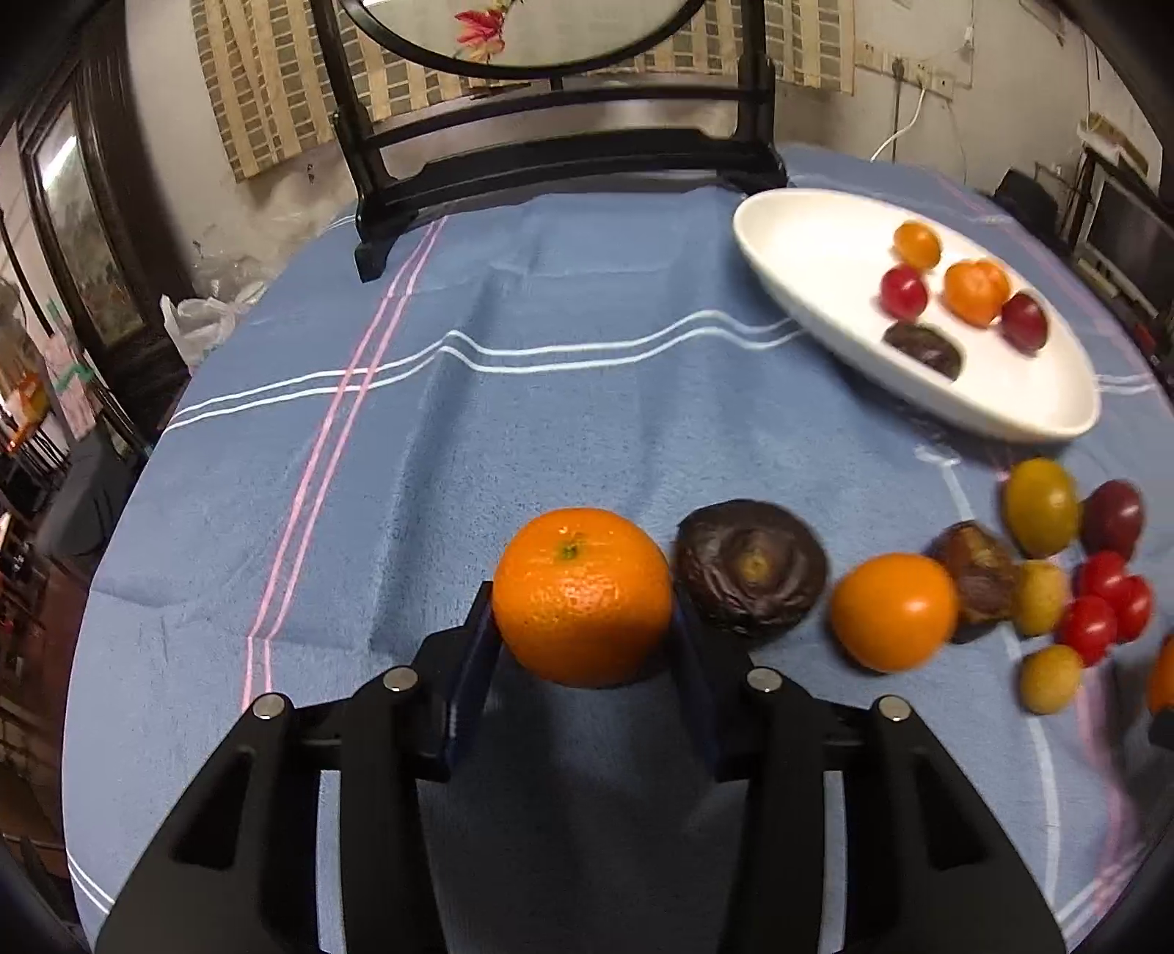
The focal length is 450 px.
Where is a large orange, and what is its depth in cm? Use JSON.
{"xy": [582, 596], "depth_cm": 9.4}
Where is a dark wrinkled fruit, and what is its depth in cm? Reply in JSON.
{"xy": [750, 566], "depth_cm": 11.4}
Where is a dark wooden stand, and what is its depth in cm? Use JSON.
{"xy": [558, 162], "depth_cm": 30.8}
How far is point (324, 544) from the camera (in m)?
0.153
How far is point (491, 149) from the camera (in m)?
0.297
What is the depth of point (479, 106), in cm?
26.0
